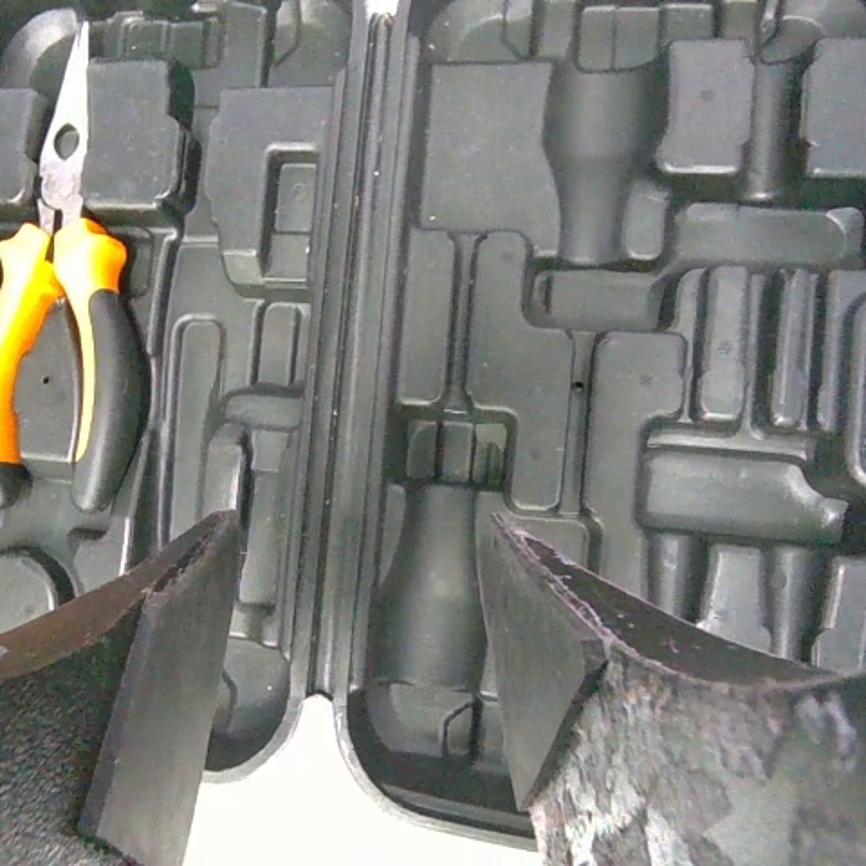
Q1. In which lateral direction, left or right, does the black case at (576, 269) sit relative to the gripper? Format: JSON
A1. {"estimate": "right"}

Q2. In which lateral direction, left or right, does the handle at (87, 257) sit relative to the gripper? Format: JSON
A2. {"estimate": "left"}

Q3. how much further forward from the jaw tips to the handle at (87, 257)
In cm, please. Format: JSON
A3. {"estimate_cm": 10.4}

